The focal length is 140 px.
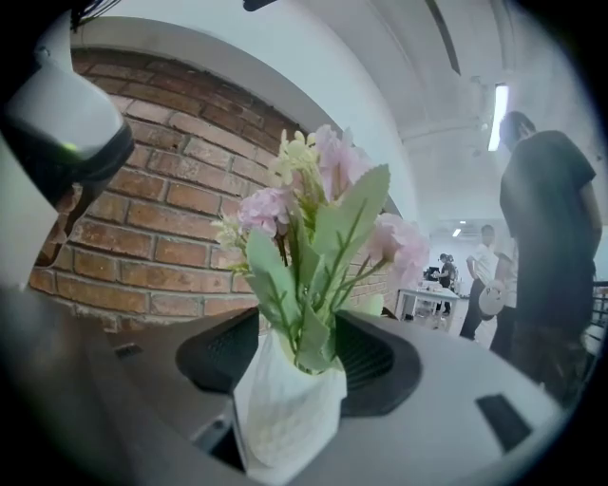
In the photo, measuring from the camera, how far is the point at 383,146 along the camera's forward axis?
0.71m

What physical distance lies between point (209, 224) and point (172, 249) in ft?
0.31

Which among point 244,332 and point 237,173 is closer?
point 244,332

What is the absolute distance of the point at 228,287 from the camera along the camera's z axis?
313 mm

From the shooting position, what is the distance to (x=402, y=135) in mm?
1421

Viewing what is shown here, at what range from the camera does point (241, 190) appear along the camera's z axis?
33.0 centimetres

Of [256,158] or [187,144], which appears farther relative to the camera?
[256,158]

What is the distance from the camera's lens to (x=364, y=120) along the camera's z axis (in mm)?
533

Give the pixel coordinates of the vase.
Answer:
[284, 407]

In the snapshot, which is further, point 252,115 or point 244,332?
point 252,115

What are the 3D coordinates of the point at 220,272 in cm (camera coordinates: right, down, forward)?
(-17.6, 7.0, 30.1)

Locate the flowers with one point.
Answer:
(323,199)

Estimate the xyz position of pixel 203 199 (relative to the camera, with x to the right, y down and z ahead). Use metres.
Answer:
(-0.205, -0.093, 0.273)

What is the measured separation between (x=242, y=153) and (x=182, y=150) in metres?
0.15

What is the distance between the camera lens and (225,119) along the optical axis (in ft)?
0.93

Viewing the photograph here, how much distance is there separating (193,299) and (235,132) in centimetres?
42.1

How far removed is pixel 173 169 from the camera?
224mm

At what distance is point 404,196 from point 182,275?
60.07 inches

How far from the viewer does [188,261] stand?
0.840 feet
